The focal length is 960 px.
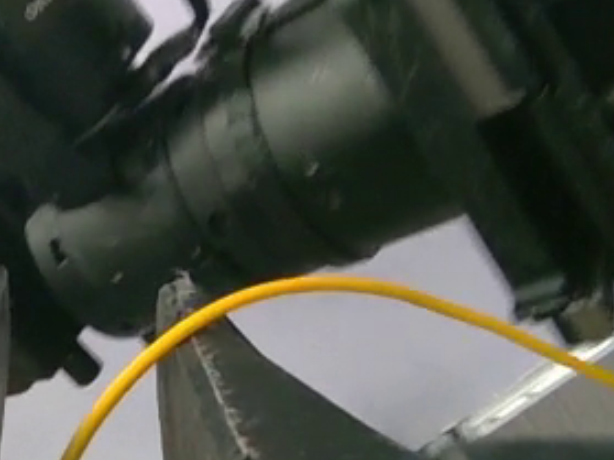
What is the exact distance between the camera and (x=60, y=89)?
20.3 centimetres

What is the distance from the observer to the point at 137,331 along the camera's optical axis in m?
0.243

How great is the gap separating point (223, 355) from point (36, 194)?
123mm

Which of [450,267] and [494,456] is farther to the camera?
[450,267]

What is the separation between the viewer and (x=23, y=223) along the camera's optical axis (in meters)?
0.234

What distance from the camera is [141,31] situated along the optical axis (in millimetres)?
216

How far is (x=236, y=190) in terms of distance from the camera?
20.6 cm

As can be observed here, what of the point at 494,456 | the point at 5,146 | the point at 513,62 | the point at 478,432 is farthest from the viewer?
the point at 478,432

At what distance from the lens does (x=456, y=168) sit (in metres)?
0.180

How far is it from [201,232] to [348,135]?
4.1 centimetres

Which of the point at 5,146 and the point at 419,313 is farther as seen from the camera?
the point at 419,313

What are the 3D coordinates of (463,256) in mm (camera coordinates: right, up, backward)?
(116, -19, -784)

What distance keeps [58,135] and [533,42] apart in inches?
3.95

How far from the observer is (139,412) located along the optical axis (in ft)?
2.664

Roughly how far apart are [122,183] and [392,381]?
63.9cm

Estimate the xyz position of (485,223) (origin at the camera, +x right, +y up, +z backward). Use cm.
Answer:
(3.1, 0.1, -18.4)

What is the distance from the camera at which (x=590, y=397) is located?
0.711m

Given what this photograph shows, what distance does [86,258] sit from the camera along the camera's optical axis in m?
0.225

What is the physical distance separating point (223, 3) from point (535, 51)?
0.522 meters

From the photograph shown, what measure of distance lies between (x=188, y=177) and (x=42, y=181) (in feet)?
0.111

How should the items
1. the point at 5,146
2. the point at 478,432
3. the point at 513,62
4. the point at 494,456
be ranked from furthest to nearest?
the point at 478,432 > the point at 5,146 > the point at 513,62 > the point at 494,456

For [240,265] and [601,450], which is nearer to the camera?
[601,450]

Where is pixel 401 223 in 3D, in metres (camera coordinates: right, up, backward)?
(0.019, 0.002, -0.209)
